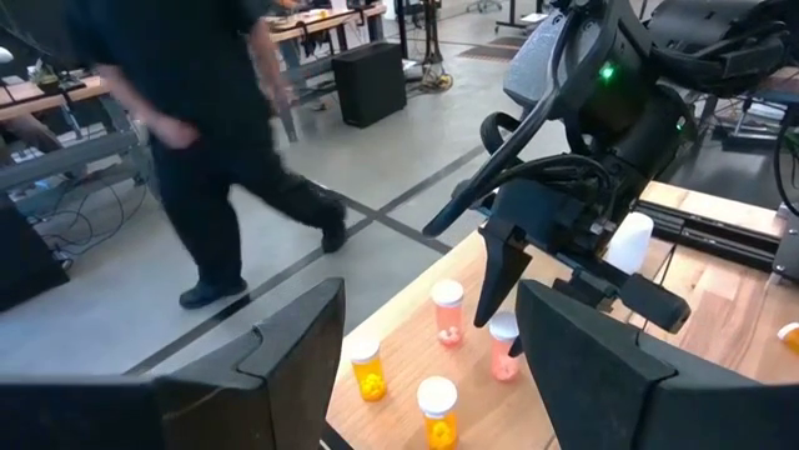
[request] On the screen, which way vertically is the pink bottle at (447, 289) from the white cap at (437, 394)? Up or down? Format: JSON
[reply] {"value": "up"}
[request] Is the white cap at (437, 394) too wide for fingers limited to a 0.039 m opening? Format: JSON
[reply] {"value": false}
